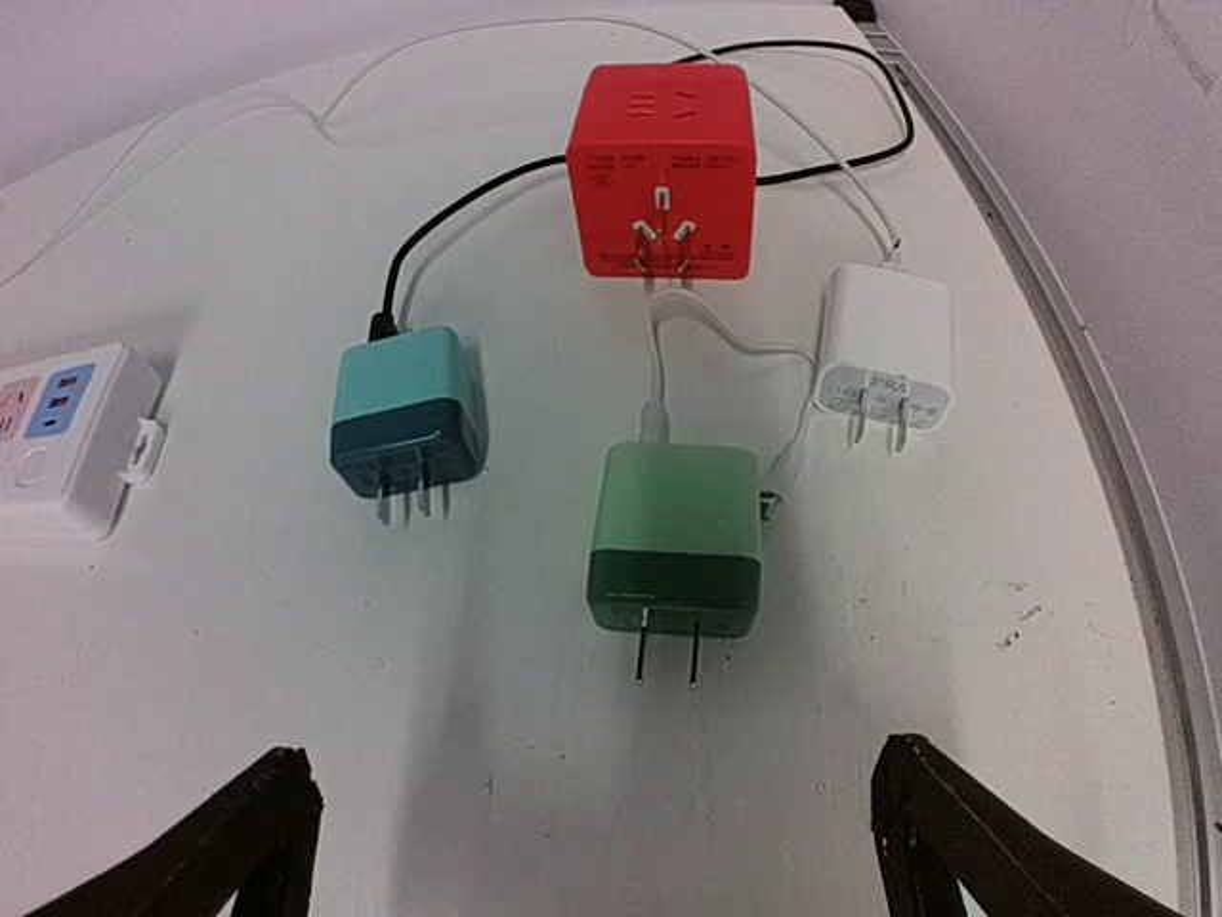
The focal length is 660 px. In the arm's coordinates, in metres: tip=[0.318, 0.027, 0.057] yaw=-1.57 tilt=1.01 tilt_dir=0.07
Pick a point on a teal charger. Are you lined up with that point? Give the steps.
Teal charger: pixel (405, 411)
Where the gripper would land if lowered straight down: (622, 803)
Offset right in the picture ~ -0.057 m
Offset up in the picture ~ 0.104 m
Picture right, in the arm's axes = (cos(yaw), sin(yaw)) = (cos(-1.57), sin(-1.57)) = (0.001, -1.000)
Picture up, in the arm's axes = (-sin(yaw), cos(yaw)) = (1.000, 0.001)
Move = offset right * picture right + offset up * picture up = -0.057 * (0.001, -1.000) + 0.104 * (1.000, 0.001) = (0.104, 0.057) m
Goal = tip + move = (0.318, 0.027) + (0.104, 0.057) = (0.422, 0.084) m
Distance to move = sqrt(0.104**2 + 0.057**2) = 0.119 m
Lined up (within 0.02 m)? 0.119 >= 0.02, so no
